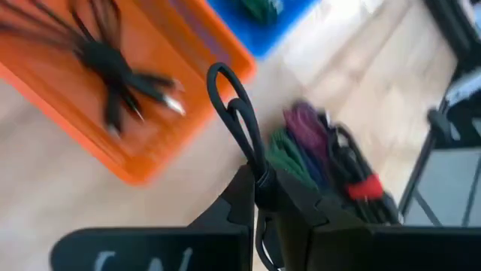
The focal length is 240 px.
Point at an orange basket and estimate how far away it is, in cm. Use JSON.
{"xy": [167, 49], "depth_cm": 20.1}
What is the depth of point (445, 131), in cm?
38.5
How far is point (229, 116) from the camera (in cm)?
9.5
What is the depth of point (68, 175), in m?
0.161
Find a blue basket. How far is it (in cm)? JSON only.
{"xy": [237, 19], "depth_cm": 23.9}
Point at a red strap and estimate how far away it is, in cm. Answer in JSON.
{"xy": [366, 189], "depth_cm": 21.2}
